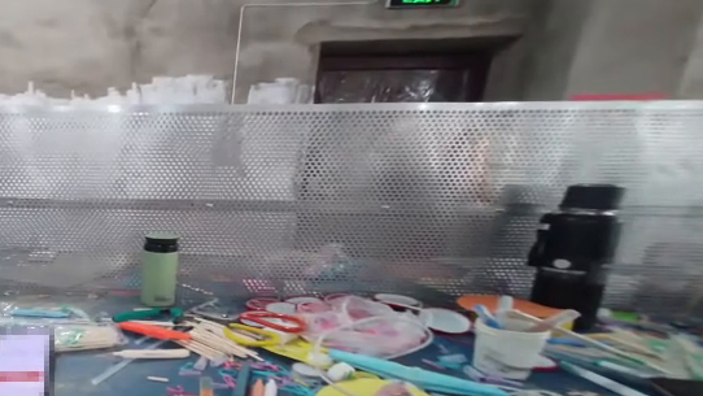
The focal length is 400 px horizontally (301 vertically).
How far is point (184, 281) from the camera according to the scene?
0.923 metres

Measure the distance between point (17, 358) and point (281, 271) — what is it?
2.431 ft

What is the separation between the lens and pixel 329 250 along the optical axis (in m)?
1.142

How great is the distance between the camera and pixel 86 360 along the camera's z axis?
427 millimetres

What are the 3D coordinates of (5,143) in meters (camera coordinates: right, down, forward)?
(-0.660, -0.186, 0.680)

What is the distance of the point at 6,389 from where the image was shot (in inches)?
11.41

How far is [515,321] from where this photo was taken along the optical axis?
73.5cm

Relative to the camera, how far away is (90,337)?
473 millimetres

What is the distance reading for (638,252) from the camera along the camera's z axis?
1003 mm

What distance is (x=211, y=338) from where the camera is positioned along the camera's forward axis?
0.583 metres

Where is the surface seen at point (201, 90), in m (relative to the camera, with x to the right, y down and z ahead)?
(-0.784, -0.866, 2.457)

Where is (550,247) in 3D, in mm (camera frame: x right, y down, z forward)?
(314, 128, 1015)

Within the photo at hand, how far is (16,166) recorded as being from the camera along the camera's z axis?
2.269 feet
